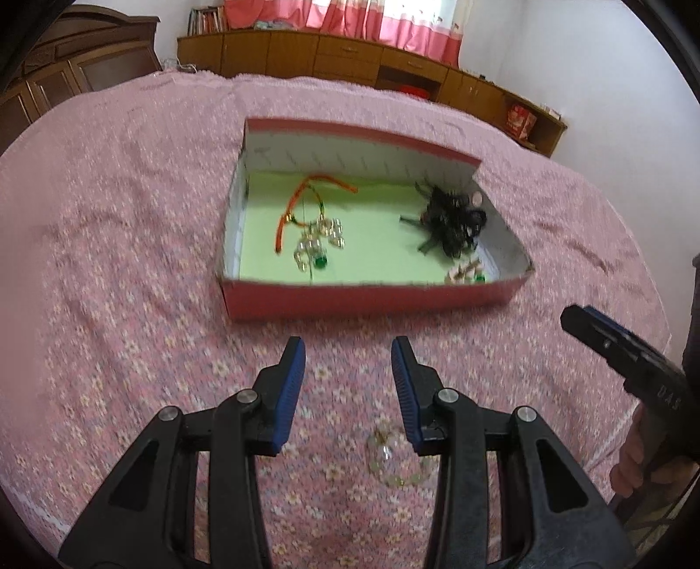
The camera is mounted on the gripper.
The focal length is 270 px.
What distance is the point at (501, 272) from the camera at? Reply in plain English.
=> Depth: 10.6 inches.
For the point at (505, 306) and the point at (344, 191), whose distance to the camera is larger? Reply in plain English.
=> The point at (344, 191) is the more distant one.
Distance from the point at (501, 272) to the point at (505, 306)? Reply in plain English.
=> ~1.8 inches
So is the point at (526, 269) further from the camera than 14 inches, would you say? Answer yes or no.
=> no
